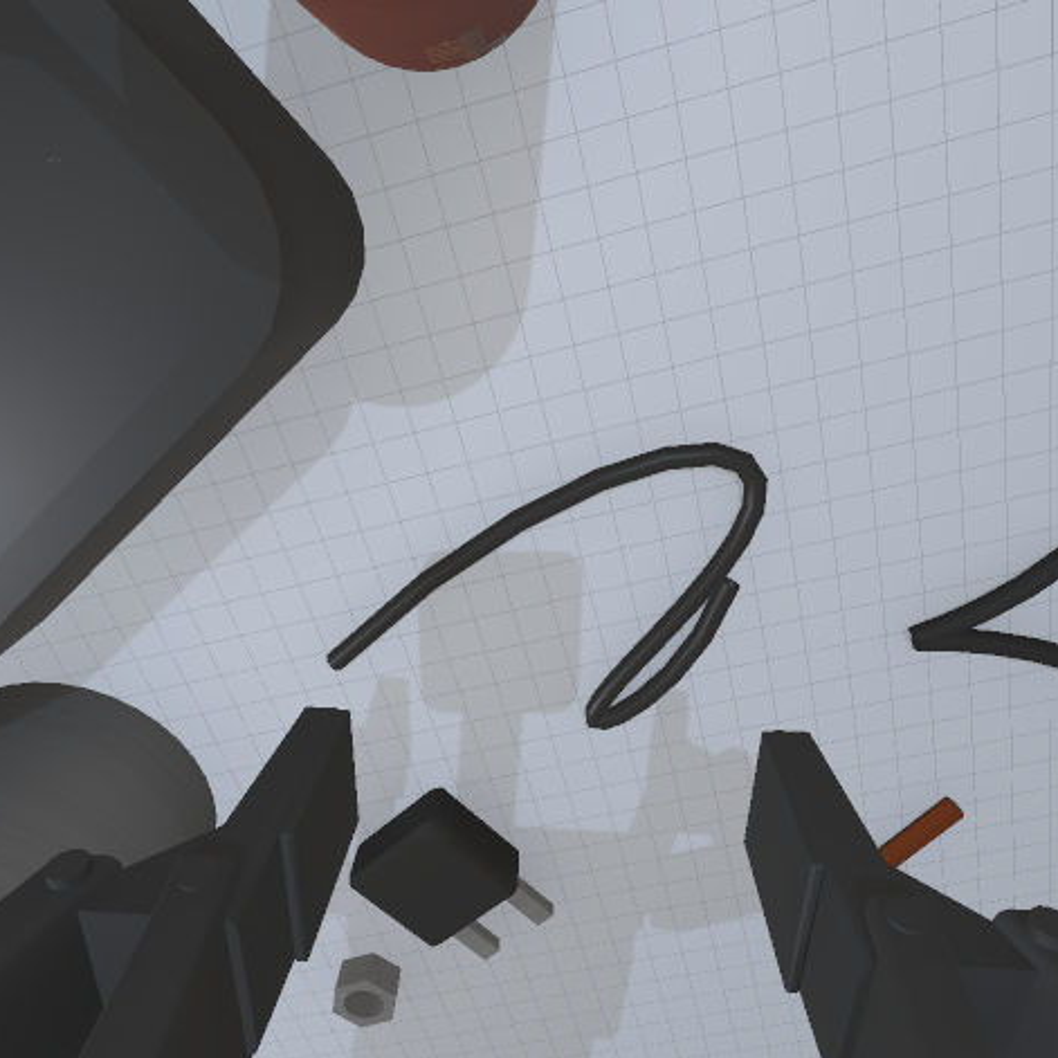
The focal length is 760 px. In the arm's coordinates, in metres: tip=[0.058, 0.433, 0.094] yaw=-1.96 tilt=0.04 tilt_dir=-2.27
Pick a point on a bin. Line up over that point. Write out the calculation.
Bin: at (28, 315)
Spot straight below the gripper: (547, 571)
Offset right in the image ≈ -0.117 m
Offset up in the image ≈ 0.060 m
Image right, in the arm's axes = (cos(yaw), sin(yaw)) = (cos(-1.96), sin(-1.96)) = (-0.379, -0.925)
Image up, in the arm's axes = (-sin(yaw), cos(yaw)) = (0.925, -0.379)
Move = offset right · image right + offset up · image up = -0.117 · (-0.379, -0.925) + 0.060 · (0.925, -0.379) = (0.100, 0.085) m
Goal = tip + move = (0.058, 0.433) + (0.100, 0.085) = (0.158, 0.518) m
Distance to move = √(0.100² + 0.085²) = 0.131 m
Lined up before moving (within 0.02 m)? 0.131 ≥ 0.02, so no
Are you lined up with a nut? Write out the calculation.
Nut: at (367, 978)
Spot straight below the gripper: (547, 571)
Offset right in the image ≈ -0.052 m
Offset up in the image ≈ -0.138 m
Image right, in the arm's axes = (cos(yaw), sin(yaw)) = (cos(-1.96), sin(-1.96)) = (-0.379, -0.925)
Image up, in the arm's axes = (-sin(yaw), cos(yaw)) = (0.925, -0.379)
Move = offset right · image right + offset up · image up = -0.052 · (-0.379, -0.925) + (-0.138) · (0.925, -0.379) = (-0.108, 0.100) m
Goal = tip + move = (0.058, 0.433) + (-0.108, 0.100) = (-0.050, 0.533) m
Distance to move = √((-0.108)² + 0.100²) = 0.147 m
Lined up (within 0.02 m)? 0.147 ≥ 0.02, so no
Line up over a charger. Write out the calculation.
Charger: at (443, 874)
Spot straight below the gripper: (547, 571)
Offset right in the image ≈ -0.027 m
Offset up in the image ≈ -0.085 m
Image right, in the arm's axes = (cos(yaw), sin(yaw)) = (cos(-1.96), sin(-1.96)) = (-0.379, -0.925)
Image up, in the arm's axes = (-sin(yaw), cos(yaw)) = (0.925, -0.379)
Move = offset right · image right + offset up · image up = -0.027 · (-0.379, -0.925) + (-0.085) · (0.925, -0.379) = (-0.068, 0.057) m
Goal = tip + move = (0.058, 0.433) + (-0.068, 0.057) = (-0.010, 0.490) m
Distance to move = √((-0.068)² + 0.057²) = 0.089 m
Lined up before moving (within 0.02 m)? 0.089 ≥ 0.02, so no
